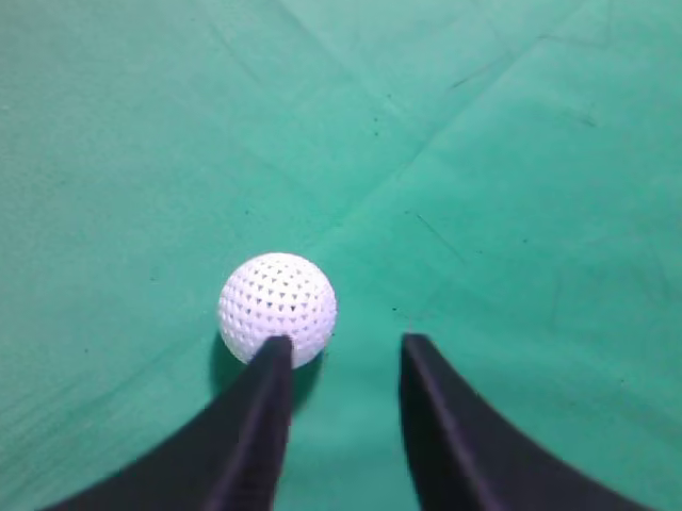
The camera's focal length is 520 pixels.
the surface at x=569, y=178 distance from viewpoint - 223 millimeters
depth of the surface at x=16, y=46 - 210 millimeters
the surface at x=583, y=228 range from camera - 220 millimeters
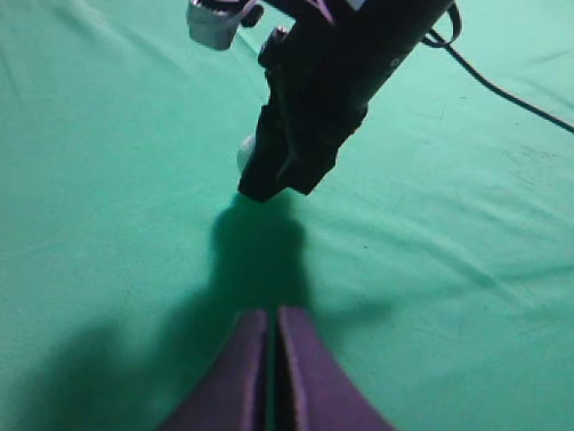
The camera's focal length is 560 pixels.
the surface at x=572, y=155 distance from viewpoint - 484 millimeters
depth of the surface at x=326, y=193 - 438 millimeters
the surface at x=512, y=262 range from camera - 403 millimeters
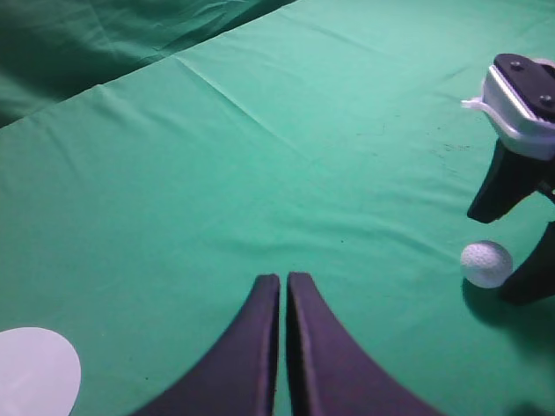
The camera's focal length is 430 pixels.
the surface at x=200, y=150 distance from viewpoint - 546 millimeters
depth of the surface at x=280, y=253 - 426 millimeters
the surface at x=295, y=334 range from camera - 92 millimeters
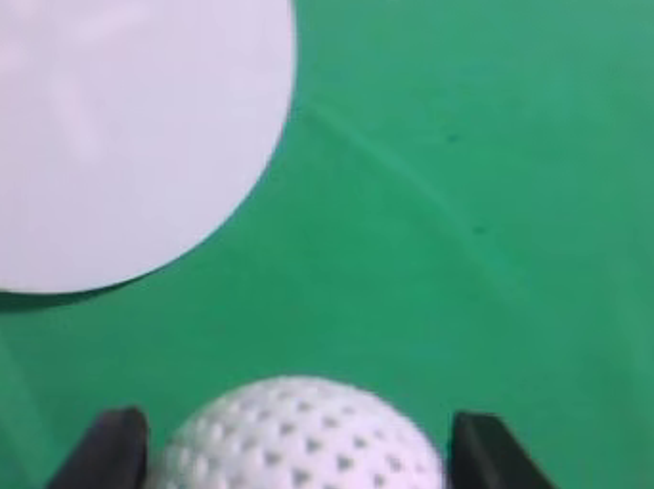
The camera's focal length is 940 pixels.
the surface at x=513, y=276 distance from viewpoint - 244 millimeters
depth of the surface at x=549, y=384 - 249 millimeters
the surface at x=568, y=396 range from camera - 249 millimeters
